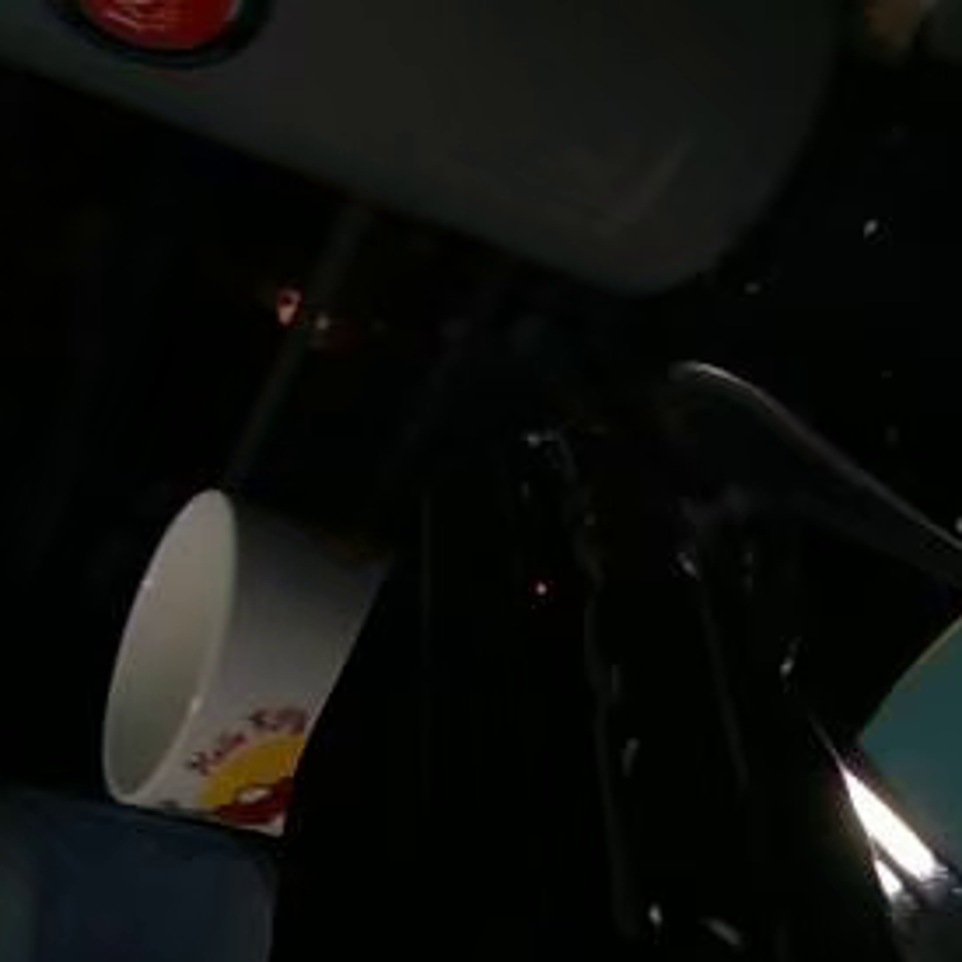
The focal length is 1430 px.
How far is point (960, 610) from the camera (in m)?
0.22
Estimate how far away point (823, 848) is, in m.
0.07
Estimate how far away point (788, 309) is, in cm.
32.9
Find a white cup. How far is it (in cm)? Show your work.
Position in the image: (250, 613)
Opposite edges: (168, 811), (285, 522)
Apparent span = sqrt((285 - 168)**2 + (811 - 522)**2) = 312 px
Real span ~ 7.8 cm
Distance = focal length * real span / apparent span = 1430 * 7.8 / 312 = 35.8 cm
